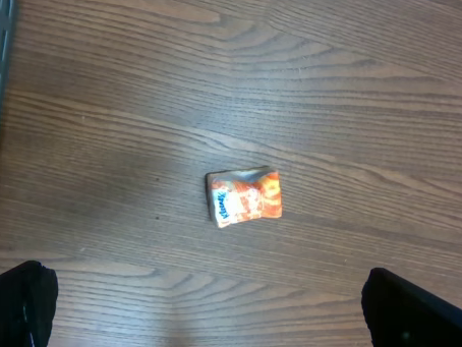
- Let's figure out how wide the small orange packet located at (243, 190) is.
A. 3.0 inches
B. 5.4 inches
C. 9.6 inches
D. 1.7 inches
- A
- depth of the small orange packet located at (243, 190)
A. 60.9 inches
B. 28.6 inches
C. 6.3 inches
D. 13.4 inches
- D
